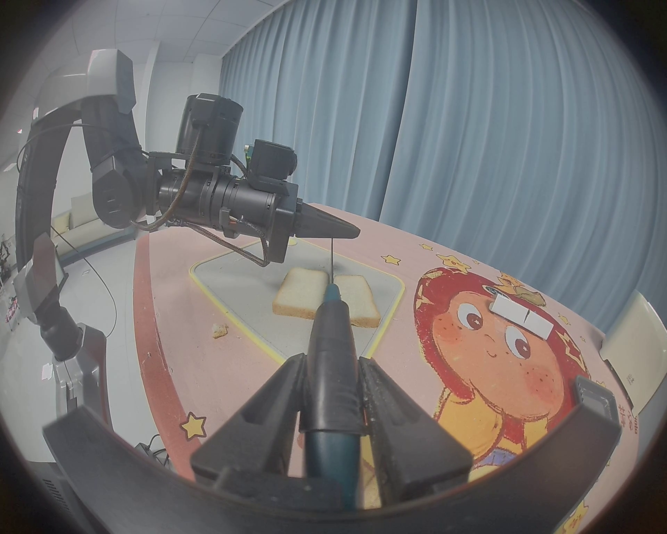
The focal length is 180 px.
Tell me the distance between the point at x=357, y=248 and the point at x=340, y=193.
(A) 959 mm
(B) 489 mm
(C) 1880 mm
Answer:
A
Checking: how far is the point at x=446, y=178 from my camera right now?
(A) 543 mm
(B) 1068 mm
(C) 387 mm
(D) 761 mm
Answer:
D
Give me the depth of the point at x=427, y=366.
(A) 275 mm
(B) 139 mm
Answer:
B
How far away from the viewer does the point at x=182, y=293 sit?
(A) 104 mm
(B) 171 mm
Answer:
B
